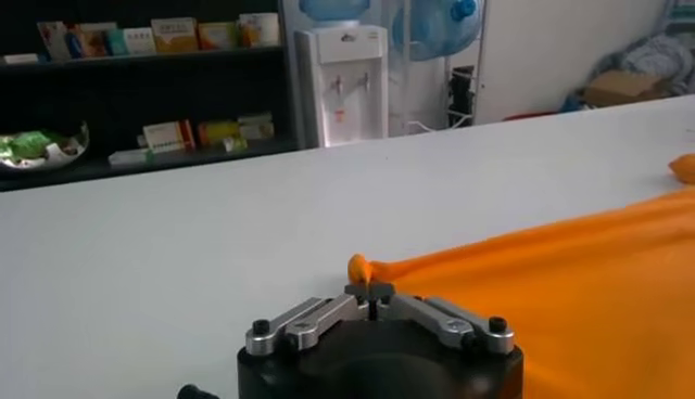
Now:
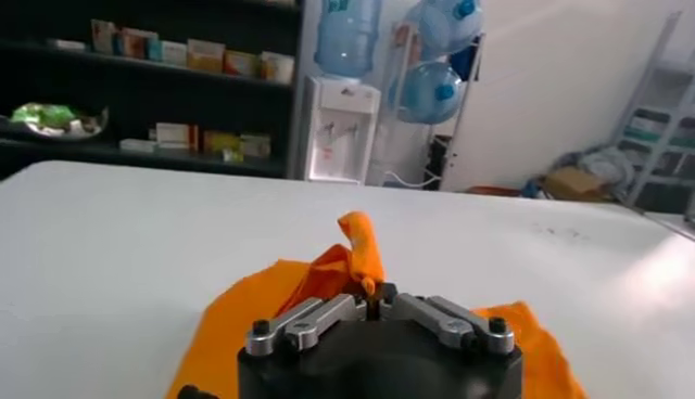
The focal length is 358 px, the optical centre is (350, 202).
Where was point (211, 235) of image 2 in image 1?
[221, 266]
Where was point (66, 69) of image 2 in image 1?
[27, 89]
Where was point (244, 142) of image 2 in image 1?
[244, 126]
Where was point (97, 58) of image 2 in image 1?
[52, 65]
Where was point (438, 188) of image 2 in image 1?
[470, 128]
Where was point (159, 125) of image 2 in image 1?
[146, 129]
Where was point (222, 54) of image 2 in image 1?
[194, 29]
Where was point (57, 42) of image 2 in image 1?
[5, 59]
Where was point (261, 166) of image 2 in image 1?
[267, 148]
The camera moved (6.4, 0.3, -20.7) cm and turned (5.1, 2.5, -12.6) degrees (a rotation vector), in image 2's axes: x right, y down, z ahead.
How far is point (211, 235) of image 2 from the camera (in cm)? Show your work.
In image 1: (221, 266)
Lens distortion: small
Without the rotation = (221, 266) rotated by (-5.1, -2.5, 12.6) degrees = (186, 268)
Disparity in y = 268 − 235 = 33 px
Pixels from centre = 268 − 202 = 66 px
Depth = (focal length × move down − pixels from centre × move ahead) ÷ disparity = (358 × 0.3 − 66 × (-20.7)) ÷ 33 = (107.4 − (-1366.2)) ÷ 33 = 1473.6 ÷ 33 = 44.7 cm
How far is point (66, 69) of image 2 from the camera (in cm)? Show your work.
In image 1: (27, 89)
Lens distortion: small
Without the rotation = (27, 89) rotated by (-5.1, -2.5, 12.6) degrees = (39, 50)
Disparity in x = 39 − 66 = -27 px
Pixels from centre = 39 − 350 = -311 px
Depth = (focal length × move right − pixels from centre × move ahead) ÷ disparity = (358 × 6.4 − (-311) × (-20.7)) ÷ (-27) = (2291.2 − 6437.7) ÷ (-27) = -4146.5 ÷ (-27) = 153.6 cm
